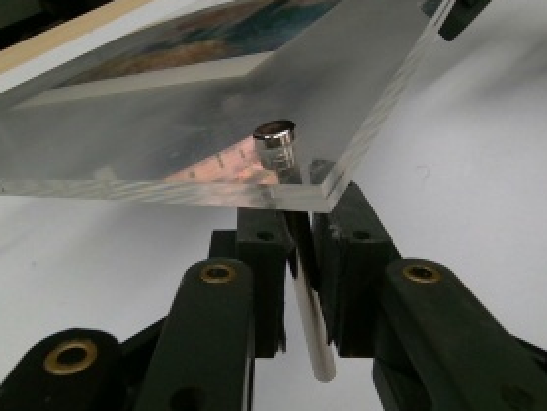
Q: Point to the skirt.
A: skirt not found
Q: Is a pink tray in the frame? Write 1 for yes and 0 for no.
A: 0
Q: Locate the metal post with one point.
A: (x=312, y=309)
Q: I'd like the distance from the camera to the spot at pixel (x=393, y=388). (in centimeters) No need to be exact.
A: 7cm
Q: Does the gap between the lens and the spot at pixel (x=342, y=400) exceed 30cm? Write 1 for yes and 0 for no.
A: 0
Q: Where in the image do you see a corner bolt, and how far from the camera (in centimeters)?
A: (x=277, y=139), 9cm
